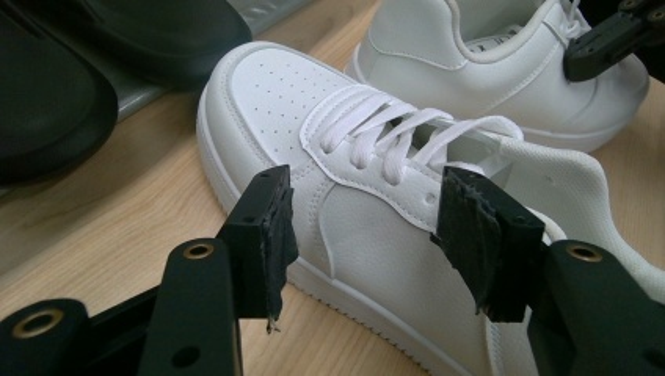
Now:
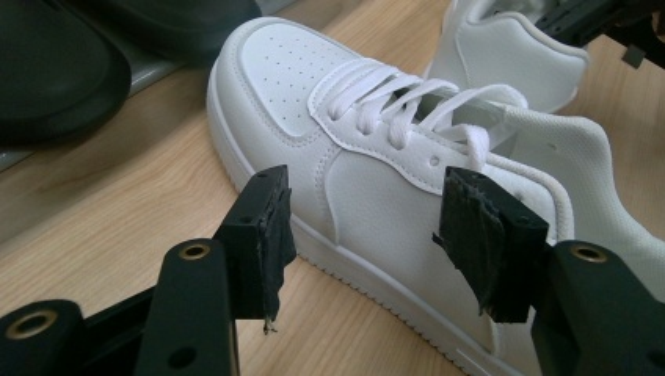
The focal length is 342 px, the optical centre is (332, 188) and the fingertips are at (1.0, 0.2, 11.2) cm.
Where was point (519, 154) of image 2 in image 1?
[514, 186]
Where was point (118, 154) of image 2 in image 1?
[106, 184]
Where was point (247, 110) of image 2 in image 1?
[237, 141]
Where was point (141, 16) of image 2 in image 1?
[127, 41]
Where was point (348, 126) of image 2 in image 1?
[342, 159]
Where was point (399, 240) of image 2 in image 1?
[394, 275]
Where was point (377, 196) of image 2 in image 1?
[372, 232]
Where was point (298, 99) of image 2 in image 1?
[290, 130]
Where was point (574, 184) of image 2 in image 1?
[571, 217]
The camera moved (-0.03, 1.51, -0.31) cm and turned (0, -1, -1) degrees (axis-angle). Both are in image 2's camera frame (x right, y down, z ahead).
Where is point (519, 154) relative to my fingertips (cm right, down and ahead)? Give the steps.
Same point in image 1: (514, 186)
Lens distortion: small
Without the rotation = (514, 186) rotated by (0, 1, 1) degrees = (522, 189)
Shift in y = 189 - 154 = 35 px
Pixels from centre = 189 - 188 = 1 px
Depth = (focal length * move down - pixels from centre * move ahead) / shift = (342 * 1.51 - 1 * (-0.31)) / 35 = (516.42 - (-0.31)) / 35 = 516.73 / 35 = 14.8 cm
Right of the camera = (x - centre x) * depth / focal length = (519 - 332) * 14.8 / 342 = 8.1 cm
Down from the camera = (y - centre y) * depth / focal length = (154 - 188) * 14.8 / 342 = -1.5 cm
Offset = (right, down, depth) - fingertips = (8.1, -1.5, 14.8) - (1.0, 0.2, 11.2) = (7.1, -1.7, 3.6) cm
Between the fingers? no
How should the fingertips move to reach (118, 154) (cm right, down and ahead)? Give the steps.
Same point in image 1: (106, 184)
Lens distortion: small
Without the rotation = (106, 184) rotated by (0, 1, 1) degrees = (115, 180)
Shift in y = 180 - 154 = 26 px
Pixels from centre = 180 - 188 = -8 px
Depth = (focal length * move down - pixels from centre * move ahead) / shift = (342 * 1.51 - (-8) * (-0.31)) / 26 = (516.42 - 2.48) / 26 = 513.94 / 26 = 19.8 cm
Right of the camera = (x - centre x) * depth / focal length = (118 - 332) * 19.8 / 342 = -12.4 cm
Down from the camera = (y - centre y) * depth / focal length = (154 - 188) * 19.8 / 342 = -2.0 cm
Offset = (right, down, depth) - fingertips = (-12.4, -2.0, 19.8) - (1.0, 0.2, 11.2) = (-13.4, -2.2, 8.6) cm
Between the fingers? no
